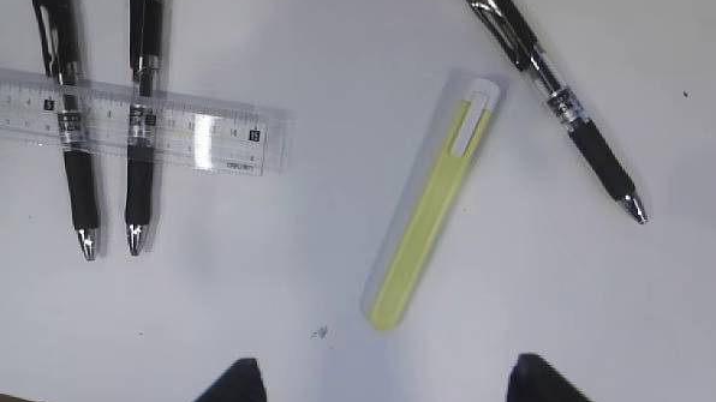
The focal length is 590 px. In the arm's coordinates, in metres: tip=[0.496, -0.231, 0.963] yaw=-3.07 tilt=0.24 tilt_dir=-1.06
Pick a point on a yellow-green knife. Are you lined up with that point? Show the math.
Yellow-green knife: at (434, 213)
Where the gripper would land: (409, 229)
Offset right in the picture ≈ 0.012 m
Offset up in the picture ≈ 0.008 m
Picture right, in the arm's axes = (cos(yaw), sin(yaw)) = (cos(-3.07), sin(-3.07)) = (-0.997, -0.072)
Picture up, in the arm's axes = (-sin(yaw), cos(yaw)) = (0.072, -0.997)
Move = offset right * picture right + offset up * picture up = 0.012 * (-0.997, -0.072) + 0.008 * (0.072, -0.997) = (-0.011, -0.009) m
Target = tip + move = (0.496, -0.231) + (-0.011, -0.009) = (0.485, -0.240) m
Distance to move = sqrt((-0.011)^2 + (-0.009)^2) = 0.014 m
Lined up (within 0.02 m)? 0.014 < 0.02, so yes
